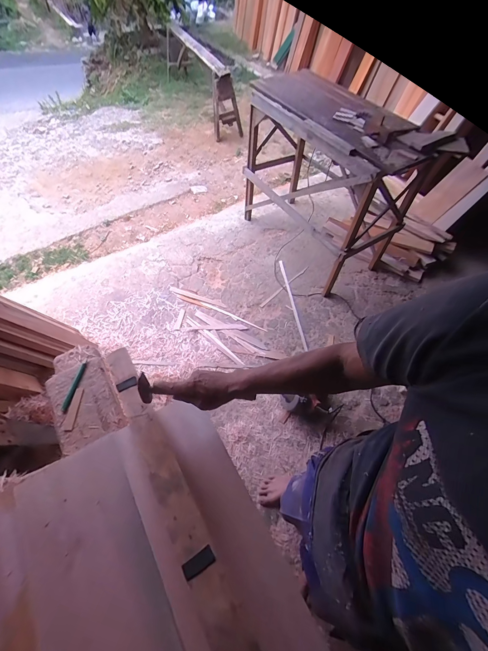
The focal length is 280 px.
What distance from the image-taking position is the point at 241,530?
1.840 ft

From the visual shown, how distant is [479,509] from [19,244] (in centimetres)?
260.8

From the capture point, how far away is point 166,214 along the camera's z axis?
2195 mm

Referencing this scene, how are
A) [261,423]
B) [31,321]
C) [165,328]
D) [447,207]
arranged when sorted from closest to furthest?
[31,321], [261,423], [165,328], [447,207]

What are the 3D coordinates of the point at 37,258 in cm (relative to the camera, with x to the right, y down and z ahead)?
(-143.7, -46.2, 195.4)

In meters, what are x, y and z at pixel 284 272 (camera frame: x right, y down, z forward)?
(0.269, -0.350, 1.861)

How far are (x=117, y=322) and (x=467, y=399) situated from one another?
1653 mm

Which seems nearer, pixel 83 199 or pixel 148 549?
pixel 148 549

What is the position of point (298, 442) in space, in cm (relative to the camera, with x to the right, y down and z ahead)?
(25.1, 54.1, 130.2)

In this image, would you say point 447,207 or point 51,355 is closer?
point 51,355

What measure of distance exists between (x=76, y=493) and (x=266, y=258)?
64.68 inches

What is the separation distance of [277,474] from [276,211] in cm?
166.1

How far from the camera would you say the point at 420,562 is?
0.817 ft

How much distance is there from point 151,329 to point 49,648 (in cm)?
126.9

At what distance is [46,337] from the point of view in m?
1.146

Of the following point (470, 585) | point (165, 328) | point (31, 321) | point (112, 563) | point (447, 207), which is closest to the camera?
point (470, 585)

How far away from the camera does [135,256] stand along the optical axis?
6.127 feet

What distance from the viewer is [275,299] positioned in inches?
67.86

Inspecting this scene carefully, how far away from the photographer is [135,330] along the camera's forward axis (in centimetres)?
158.0

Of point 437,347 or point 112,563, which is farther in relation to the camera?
point 112,563

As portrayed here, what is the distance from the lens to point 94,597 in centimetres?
47.0

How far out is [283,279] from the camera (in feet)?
5.924

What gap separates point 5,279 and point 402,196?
2.419m
